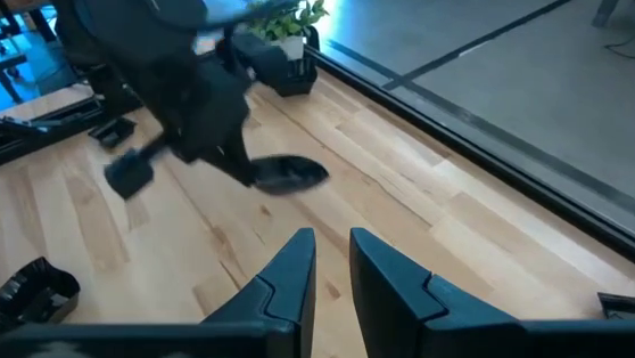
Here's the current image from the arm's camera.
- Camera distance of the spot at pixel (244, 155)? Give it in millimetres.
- about 349 millimetres
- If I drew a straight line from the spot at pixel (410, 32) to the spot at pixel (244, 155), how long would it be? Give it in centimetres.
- about 269.8 centimetres
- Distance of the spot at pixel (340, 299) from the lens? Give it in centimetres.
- about 39.8 centimetres
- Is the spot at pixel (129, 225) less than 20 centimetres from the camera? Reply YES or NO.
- NO
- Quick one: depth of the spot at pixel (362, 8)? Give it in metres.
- about 3.093 metres
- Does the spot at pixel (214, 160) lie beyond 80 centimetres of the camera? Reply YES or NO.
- NO
